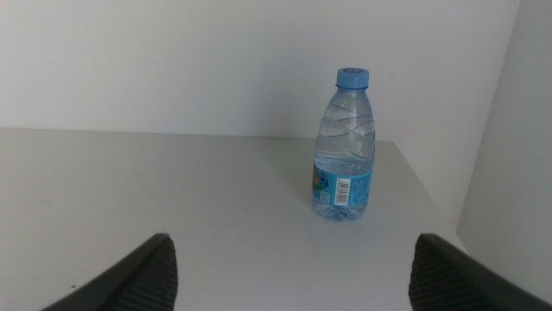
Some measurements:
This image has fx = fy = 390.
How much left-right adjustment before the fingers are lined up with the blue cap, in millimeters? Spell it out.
sixty-nine millimetres to the right
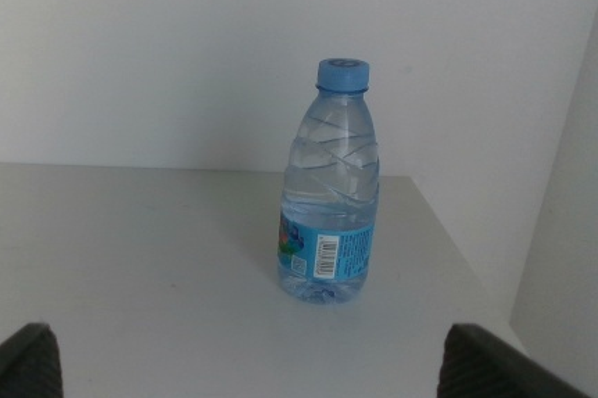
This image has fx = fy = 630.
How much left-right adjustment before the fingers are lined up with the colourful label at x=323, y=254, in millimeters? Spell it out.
sixty-two millimetres to the right
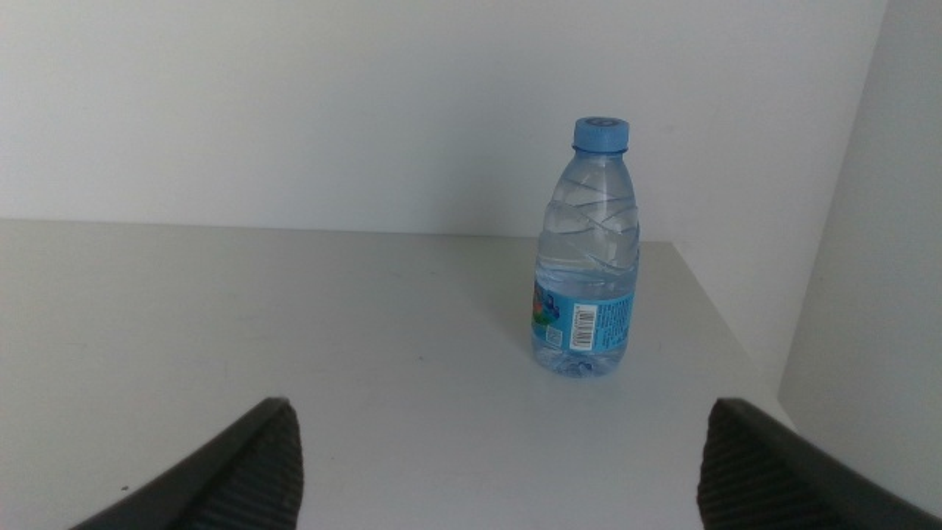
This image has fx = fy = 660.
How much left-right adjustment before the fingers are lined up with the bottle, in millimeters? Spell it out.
sixty-three millimetres to the right
